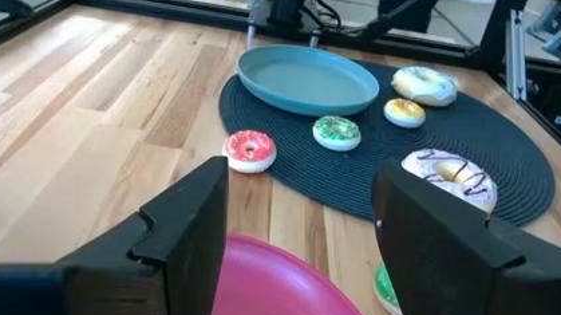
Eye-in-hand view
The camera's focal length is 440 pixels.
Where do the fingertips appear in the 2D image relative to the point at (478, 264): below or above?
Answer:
above
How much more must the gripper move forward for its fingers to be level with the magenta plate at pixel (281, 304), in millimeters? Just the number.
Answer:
113
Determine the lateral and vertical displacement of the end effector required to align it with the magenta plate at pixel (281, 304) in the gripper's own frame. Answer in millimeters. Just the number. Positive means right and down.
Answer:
[-2, 152]
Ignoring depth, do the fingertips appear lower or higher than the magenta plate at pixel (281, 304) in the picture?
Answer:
higher
